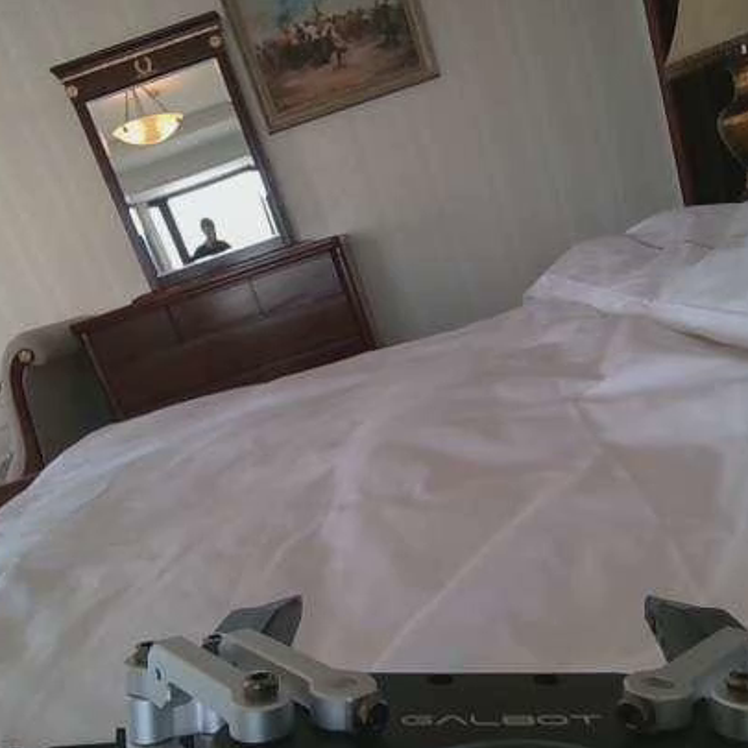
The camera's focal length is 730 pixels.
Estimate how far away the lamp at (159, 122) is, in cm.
306.6
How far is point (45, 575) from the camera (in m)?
0.752
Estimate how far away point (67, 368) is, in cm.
302.2
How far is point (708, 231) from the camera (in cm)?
127.8
